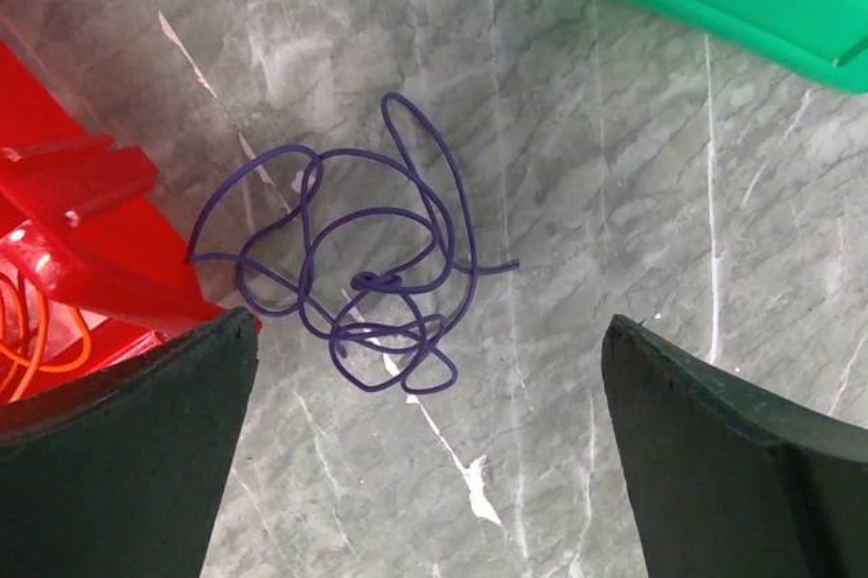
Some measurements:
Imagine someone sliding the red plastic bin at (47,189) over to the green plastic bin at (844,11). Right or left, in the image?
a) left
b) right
b) right

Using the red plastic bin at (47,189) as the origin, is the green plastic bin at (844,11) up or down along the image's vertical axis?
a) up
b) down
a) up

